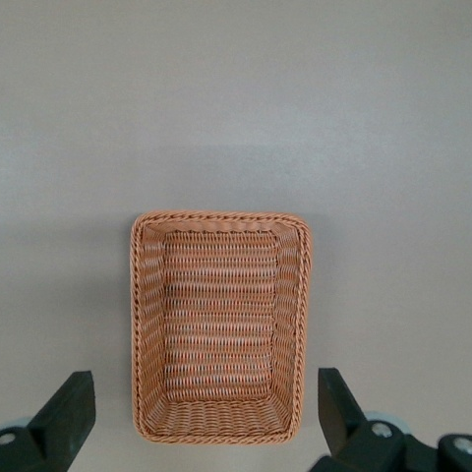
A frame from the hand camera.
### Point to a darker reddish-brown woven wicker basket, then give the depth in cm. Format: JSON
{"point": [220, 325], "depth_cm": 58.5}

